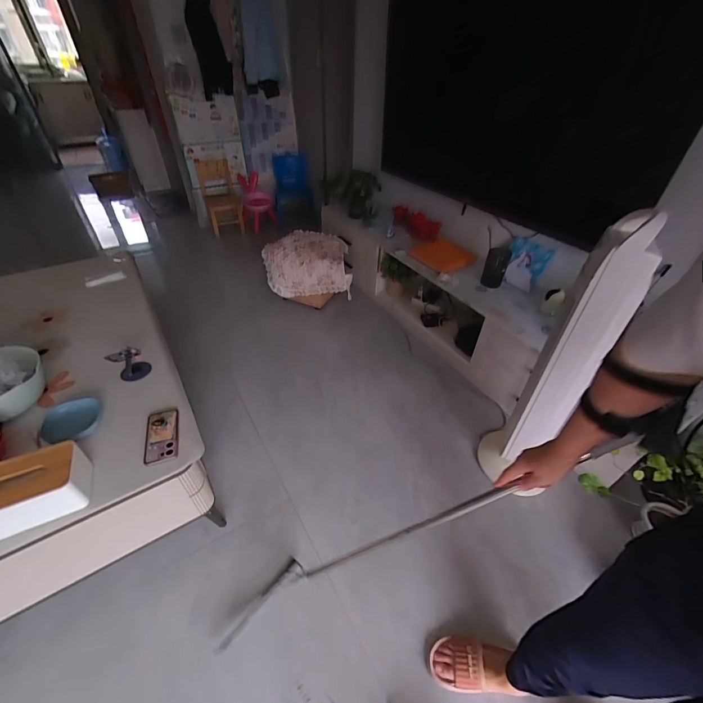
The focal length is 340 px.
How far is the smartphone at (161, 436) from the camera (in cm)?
91.0
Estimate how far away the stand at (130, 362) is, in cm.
108.5
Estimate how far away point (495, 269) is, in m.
1.54
